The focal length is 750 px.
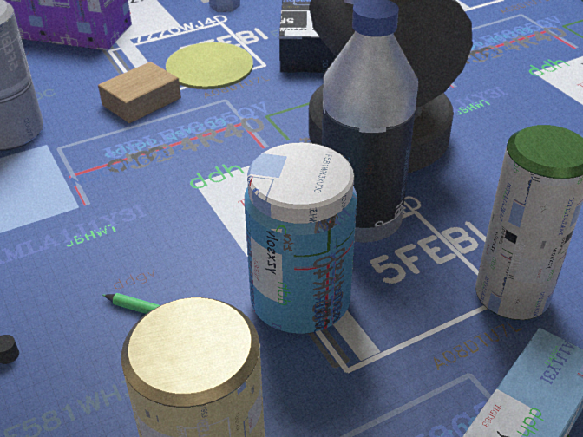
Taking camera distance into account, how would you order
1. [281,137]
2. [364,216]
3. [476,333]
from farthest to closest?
[281,137] > [364,216] > [476,333]

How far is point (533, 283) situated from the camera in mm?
498

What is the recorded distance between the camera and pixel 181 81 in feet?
2.507

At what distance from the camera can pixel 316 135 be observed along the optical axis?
2.182 ft

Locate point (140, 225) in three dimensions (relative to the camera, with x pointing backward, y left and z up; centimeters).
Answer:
(-60.6, 12.2, -0.6)

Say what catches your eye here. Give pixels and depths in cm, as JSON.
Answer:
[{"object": "coaster", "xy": [210, 65], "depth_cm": 78.9}, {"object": "jar", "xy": [300, 236], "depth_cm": 45.3}, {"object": "block", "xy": [140, 91], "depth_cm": 71.4}]

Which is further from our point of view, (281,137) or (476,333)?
(281,137)

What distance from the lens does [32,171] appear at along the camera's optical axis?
2.168 ft

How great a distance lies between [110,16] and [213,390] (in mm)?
581

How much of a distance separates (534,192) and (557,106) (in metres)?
0.318

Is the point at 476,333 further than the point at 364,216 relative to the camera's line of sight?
No

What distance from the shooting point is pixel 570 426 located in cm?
44.5

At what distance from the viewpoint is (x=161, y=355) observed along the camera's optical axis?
0.354 metres

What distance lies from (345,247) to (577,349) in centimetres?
15.5

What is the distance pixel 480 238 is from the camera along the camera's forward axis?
592 millimetres

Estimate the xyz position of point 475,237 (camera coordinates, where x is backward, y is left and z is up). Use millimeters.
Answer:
(-593, -145, -15)

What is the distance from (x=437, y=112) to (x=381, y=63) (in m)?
0.177

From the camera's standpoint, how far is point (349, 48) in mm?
510
